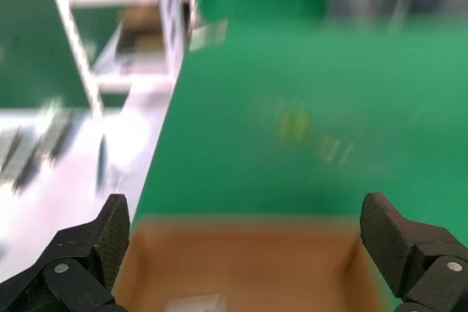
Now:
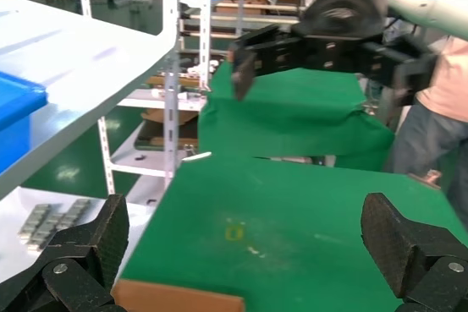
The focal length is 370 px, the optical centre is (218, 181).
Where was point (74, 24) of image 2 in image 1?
out of view
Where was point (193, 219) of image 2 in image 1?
[225, 113]
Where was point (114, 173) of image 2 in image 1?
[100, 89]
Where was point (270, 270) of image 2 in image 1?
[361, 172]
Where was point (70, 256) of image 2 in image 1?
on the gripper
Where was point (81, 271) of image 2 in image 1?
on the gripper
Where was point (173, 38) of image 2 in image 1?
out of view
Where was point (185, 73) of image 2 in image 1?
out of view
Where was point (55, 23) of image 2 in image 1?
out of view
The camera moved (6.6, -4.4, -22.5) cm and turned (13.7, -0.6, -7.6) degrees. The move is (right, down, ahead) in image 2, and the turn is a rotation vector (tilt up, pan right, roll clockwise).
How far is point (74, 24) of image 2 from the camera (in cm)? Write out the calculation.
Same point in image 1: out of view, so can't triangulate
Estimated depth: about 68.8 cm
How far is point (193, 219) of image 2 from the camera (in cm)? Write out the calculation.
Same point in image 1: (225, 113)
Lens distortion: small
Without the rotation = (225, 113) rotated by (-13.7, 0.6, 7.6) degrees = (232, 204)
Disparity in x = 232 - 193 = 39 px
Pixels from centre = 232 - 218 = 14 px
Depth = (focal length * move right - pixels from centre * move ahead) / disparity = (370 * 6.6 - 14 * (-22.5)) / 39 = (2442 - (-315)) / 39 = 2757 / 39 = 70.7 cm
